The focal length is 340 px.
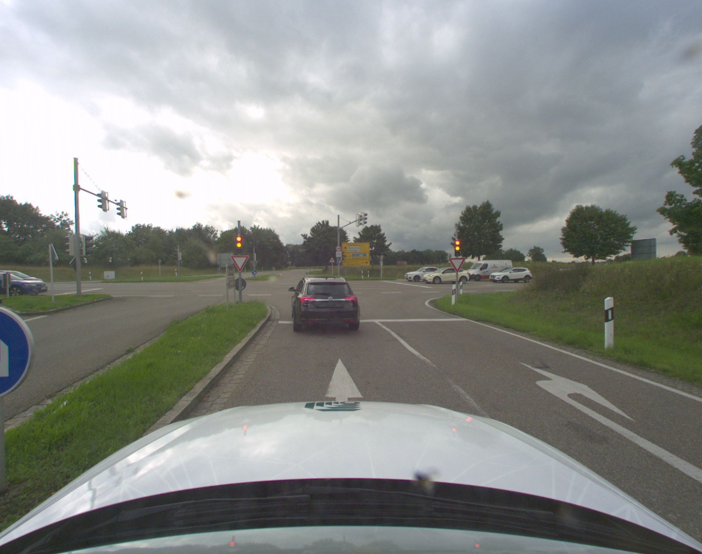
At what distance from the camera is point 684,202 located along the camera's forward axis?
52.5 ft

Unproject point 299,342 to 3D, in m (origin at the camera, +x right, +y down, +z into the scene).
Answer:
(-1.22, 1.50, 7.78)

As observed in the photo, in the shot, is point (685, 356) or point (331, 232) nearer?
point (685, 356)

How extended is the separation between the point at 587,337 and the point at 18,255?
66.8m

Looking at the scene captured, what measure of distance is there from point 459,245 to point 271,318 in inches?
1809

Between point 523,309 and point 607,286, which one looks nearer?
point 607,286

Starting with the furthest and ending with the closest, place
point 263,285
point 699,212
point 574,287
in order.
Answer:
point 263,285, point 699,212, point 574,287

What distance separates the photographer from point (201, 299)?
60.3 feet

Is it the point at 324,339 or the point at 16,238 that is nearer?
the point at 324,339

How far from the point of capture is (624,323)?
9.34 metres

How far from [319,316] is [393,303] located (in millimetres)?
9088

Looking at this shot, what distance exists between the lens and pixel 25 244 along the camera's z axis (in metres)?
46.4

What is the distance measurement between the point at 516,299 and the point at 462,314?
5.29 metres

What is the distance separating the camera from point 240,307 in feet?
43.0

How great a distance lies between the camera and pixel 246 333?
768cm

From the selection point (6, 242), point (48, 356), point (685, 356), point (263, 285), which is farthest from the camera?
point (6, 242)

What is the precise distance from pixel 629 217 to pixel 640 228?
2409mm

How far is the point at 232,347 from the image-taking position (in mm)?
6437

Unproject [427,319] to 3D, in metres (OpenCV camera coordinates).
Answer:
(2.47, 1.40, 11.41)

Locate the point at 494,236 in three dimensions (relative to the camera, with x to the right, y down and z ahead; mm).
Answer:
(20624, -5801, 50636)

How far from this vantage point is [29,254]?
4746 cm

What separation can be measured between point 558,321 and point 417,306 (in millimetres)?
5721

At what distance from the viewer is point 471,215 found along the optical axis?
53.4 meters
